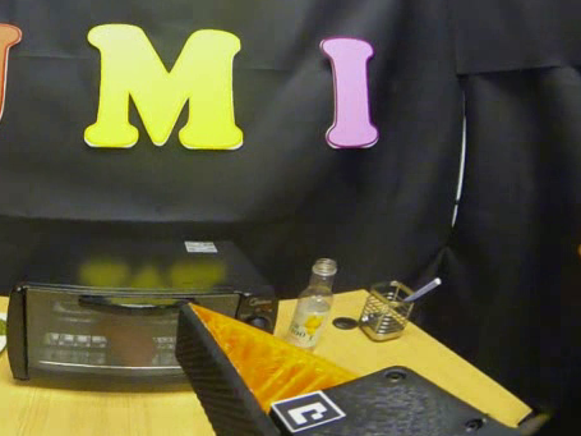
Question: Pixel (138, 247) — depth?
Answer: About 0.599 metres.

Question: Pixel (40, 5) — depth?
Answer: About 0.610 metres.

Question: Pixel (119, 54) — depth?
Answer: About 0.714 metres.

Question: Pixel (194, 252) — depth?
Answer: About 0.618 metres.

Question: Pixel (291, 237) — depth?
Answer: About 0.986 metres.

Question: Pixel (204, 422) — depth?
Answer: About 0.491 metres.

